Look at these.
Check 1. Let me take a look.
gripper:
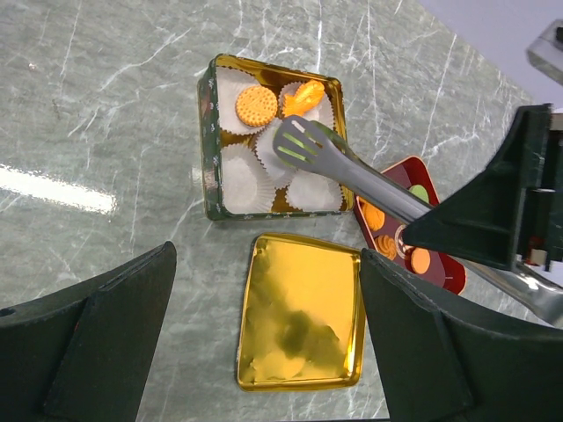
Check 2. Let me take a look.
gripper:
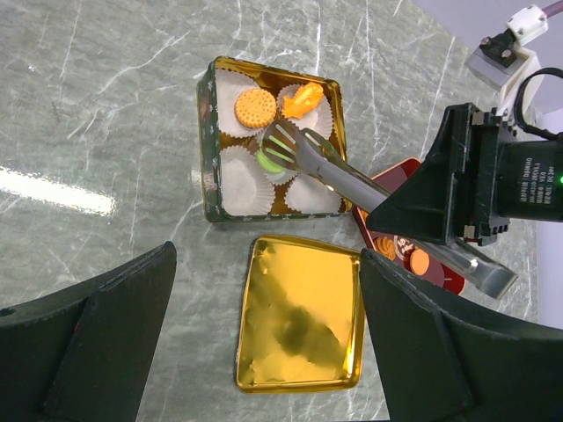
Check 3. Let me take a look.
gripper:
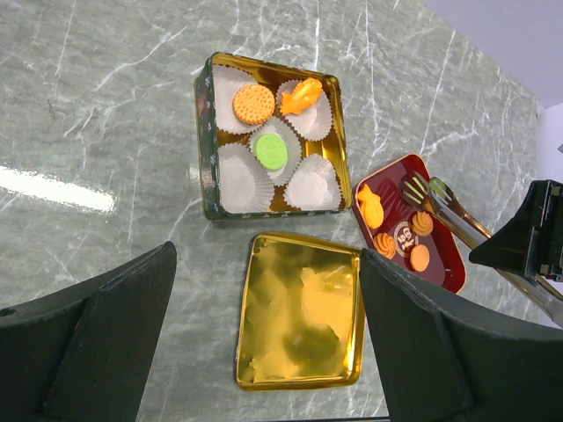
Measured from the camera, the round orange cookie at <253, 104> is 39.6 centimeters away.
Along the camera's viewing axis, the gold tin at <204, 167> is 36.5 centimeters out.
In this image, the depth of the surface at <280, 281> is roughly 41.2 centimeters.
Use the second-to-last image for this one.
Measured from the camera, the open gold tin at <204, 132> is 37.5 centimeters away.
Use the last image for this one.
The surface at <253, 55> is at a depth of 43.4 centimeters.
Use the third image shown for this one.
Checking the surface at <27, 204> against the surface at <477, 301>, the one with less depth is the surface at <27, 204>.
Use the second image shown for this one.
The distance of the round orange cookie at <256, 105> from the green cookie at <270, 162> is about 6.7 centimeters.
